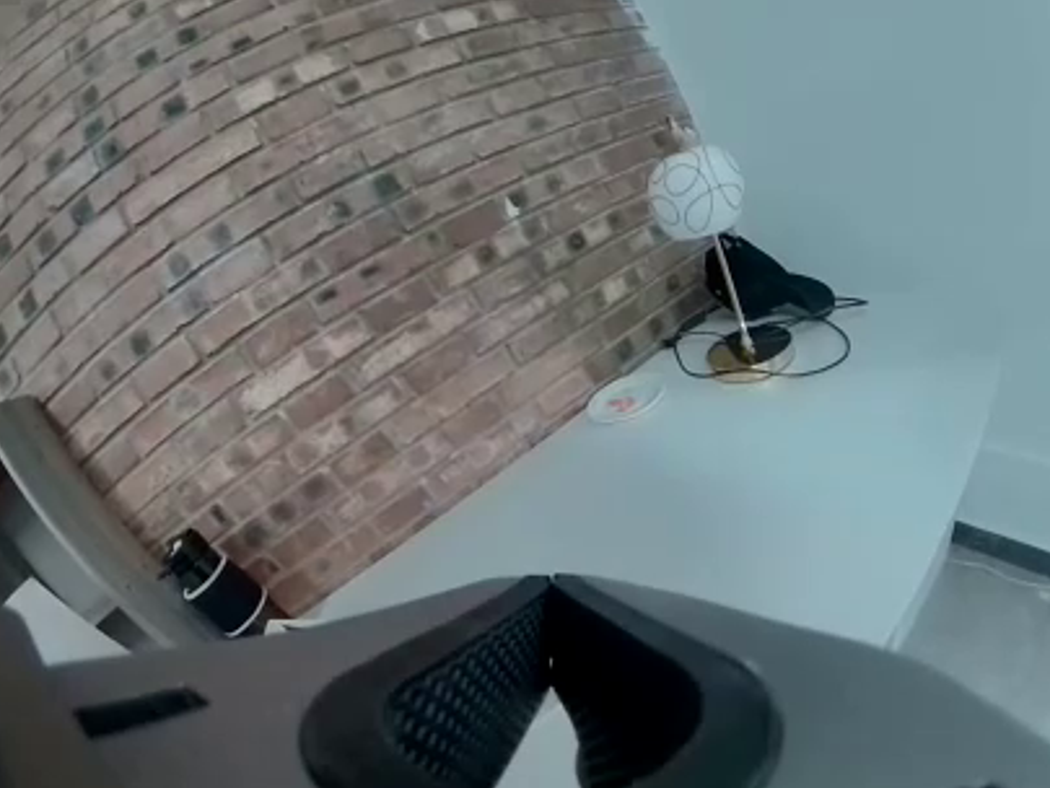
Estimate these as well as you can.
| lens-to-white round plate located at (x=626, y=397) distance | 28 inches |
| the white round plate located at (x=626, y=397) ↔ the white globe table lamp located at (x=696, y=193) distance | 15 inches |
